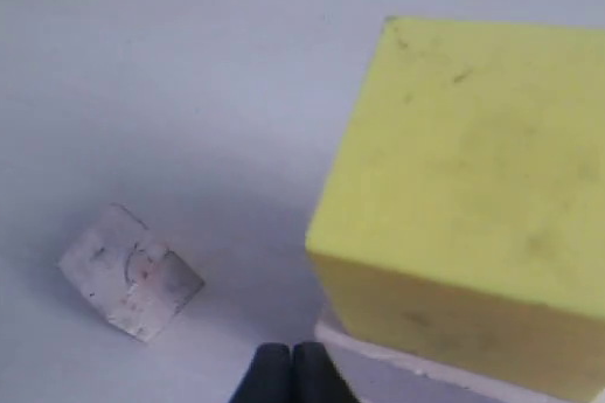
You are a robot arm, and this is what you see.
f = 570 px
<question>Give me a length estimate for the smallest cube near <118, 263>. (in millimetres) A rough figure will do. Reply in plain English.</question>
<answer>Approximately 55 millimeters.</answer>
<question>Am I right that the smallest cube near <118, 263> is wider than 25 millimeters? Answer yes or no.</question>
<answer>Yes.</answer>
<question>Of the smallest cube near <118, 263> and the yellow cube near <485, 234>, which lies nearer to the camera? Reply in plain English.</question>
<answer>The yellow cube is the nearer one.</answer>
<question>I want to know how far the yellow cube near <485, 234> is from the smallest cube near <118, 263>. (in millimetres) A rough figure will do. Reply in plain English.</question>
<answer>Approximately 181 millimeters.</answer>
